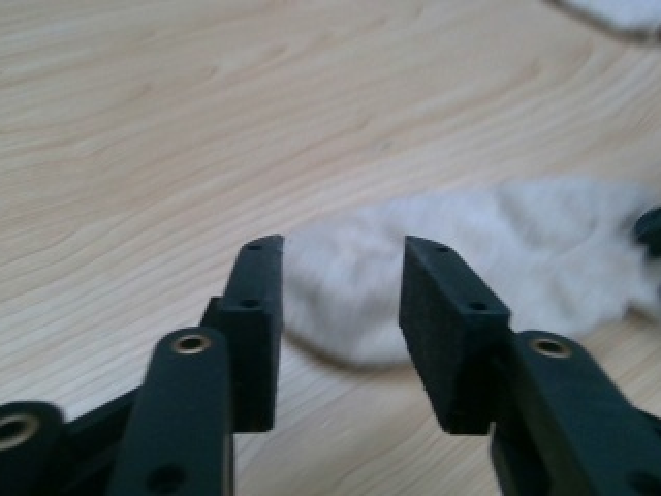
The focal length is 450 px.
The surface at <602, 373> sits 66 mm from the camera.
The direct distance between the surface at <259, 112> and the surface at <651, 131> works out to 217 mm.
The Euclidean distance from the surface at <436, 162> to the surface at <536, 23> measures 185 mm.
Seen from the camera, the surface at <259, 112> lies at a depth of 249 mm.
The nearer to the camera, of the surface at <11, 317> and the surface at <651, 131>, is the surface at <11, 317>.
